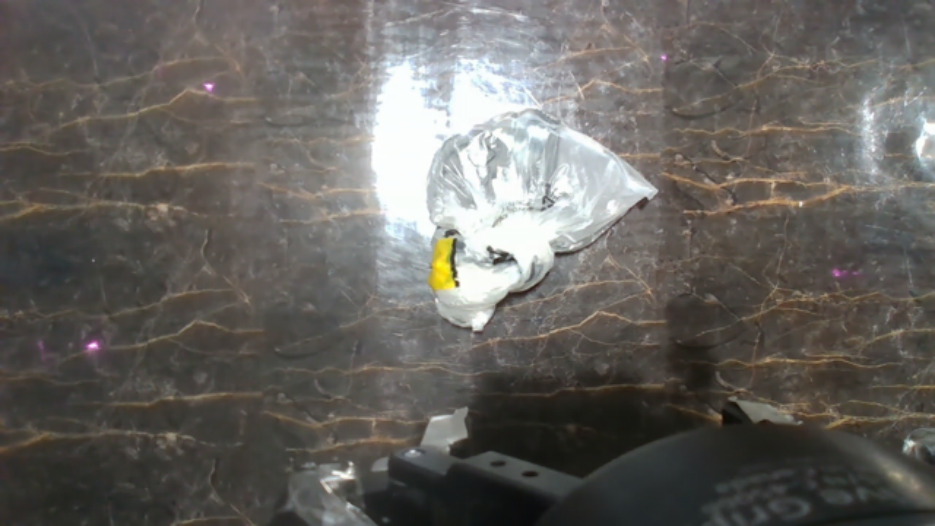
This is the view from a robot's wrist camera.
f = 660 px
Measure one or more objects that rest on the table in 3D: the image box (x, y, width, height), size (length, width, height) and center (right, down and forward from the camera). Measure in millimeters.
1. clear plastic bag: [428, 110, 229, 222]; [139, 96, 61]; [25, -37, 391] mm

